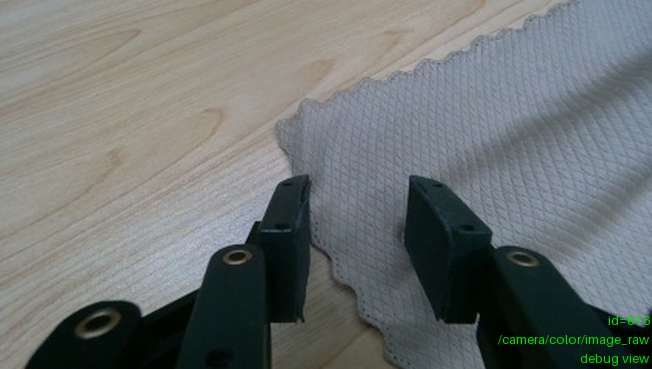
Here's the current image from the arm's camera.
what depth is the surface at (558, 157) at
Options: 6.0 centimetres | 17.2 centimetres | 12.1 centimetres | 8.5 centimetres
12.1 centimetres
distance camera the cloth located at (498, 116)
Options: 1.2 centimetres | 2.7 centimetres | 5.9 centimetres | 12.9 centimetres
12.9 centimetres
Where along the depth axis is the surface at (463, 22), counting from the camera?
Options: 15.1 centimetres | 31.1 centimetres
15.1 centimetres
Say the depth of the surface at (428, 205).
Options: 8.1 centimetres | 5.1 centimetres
8.1 centimetres
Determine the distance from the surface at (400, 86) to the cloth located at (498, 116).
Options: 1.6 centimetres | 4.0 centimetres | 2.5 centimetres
4.0 centimetres
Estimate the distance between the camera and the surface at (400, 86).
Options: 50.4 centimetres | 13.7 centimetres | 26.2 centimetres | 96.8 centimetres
13.7 centimetres
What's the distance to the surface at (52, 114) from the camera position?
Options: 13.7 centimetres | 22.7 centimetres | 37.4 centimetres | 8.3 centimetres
13.7 centimetres
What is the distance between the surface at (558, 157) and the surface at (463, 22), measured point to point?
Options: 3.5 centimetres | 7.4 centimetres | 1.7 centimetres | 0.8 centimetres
7.4 centimetres
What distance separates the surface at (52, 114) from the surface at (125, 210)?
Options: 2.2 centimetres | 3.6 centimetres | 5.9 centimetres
5.9 centimetres
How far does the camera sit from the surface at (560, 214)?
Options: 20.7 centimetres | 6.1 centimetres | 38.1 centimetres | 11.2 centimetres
11.2 centimetres
